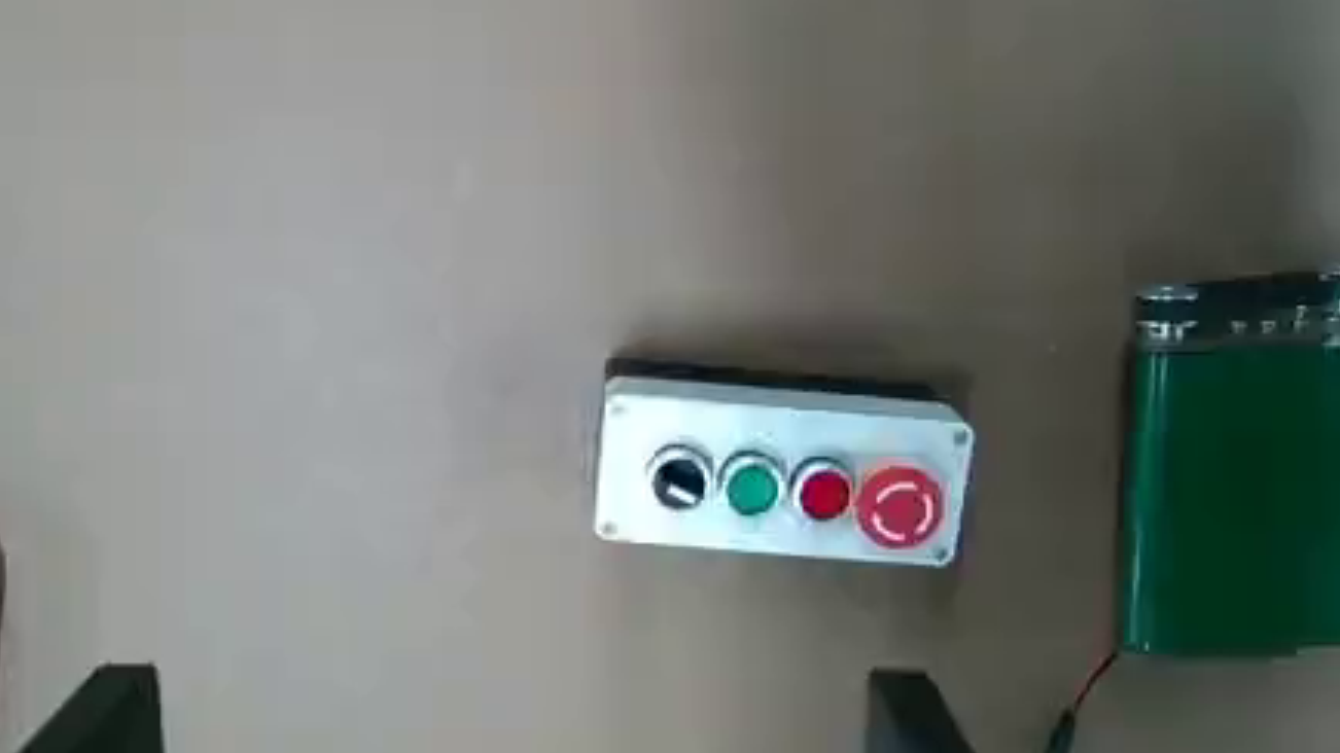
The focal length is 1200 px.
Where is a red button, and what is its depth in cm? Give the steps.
Position in the image: (900, 507)
Opposite edges: (856, 507), (943, 507)
Size in pixels = 943 − 856 = 87 px
True size ≈ 3.8 cm
Depth = focal length × true size ÷ size in pixels = 1200 × 3.8 ÷ 87 = 52.4 cm
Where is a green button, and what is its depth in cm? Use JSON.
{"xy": [754, 486], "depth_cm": 54.3}
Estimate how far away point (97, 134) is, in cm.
58.5
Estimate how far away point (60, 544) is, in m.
0.626
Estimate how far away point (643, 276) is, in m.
0.601
